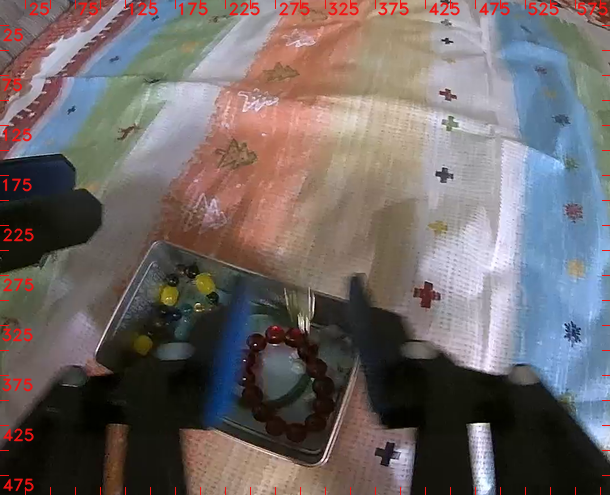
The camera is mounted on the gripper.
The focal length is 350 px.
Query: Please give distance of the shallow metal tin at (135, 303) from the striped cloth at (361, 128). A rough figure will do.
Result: Roughly 25 cm
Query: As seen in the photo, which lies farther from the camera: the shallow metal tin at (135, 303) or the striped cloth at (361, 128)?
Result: The striped cloth
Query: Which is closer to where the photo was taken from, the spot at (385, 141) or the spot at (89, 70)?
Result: The spot at (385, 141)
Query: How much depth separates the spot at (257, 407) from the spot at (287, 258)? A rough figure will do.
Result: Roughly 6 cm
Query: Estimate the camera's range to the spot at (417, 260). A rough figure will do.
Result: Roughly 25 cm
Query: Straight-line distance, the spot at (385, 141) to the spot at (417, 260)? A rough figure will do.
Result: Roughly 12 cm
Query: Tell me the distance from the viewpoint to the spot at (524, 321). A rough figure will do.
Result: Roughly 23 cm
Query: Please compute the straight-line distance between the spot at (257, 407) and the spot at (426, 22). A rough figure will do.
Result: Roughly 49 cm
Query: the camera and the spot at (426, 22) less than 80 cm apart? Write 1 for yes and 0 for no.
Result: 1
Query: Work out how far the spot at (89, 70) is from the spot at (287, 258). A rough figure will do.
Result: Roughly 43 cm
